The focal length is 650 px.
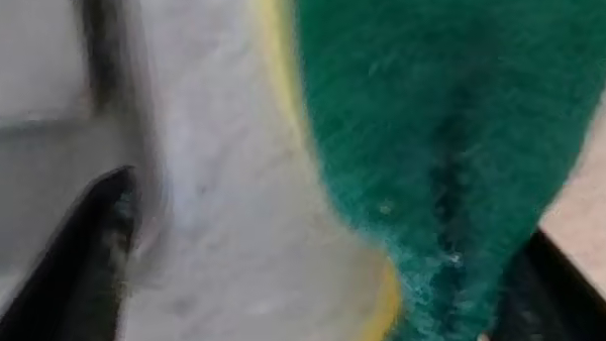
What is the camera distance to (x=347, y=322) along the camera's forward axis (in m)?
0.14

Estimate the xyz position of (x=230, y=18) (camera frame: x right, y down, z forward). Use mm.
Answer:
(-14, -28, 125)

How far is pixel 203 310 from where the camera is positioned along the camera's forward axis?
13.1 centimetres

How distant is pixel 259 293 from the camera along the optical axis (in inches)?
5.24

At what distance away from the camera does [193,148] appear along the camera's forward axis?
0.13m

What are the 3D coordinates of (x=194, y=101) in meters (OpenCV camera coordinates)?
(-0.021, -0.013, 0.125)

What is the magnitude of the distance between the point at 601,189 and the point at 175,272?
0.318ft

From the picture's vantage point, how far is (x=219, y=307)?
5.17 inches

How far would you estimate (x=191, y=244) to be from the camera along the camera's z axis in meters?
0.13

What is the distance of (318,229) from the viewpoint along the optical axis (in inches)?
5.32

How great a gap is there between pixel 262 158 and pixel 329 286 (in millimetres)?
31

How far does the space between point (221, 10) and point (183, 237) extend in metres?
0.04

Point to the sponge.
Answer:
[451,115]

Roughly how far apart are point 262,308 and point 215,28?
5.7cm

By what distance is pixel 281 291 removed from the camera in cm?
13.4
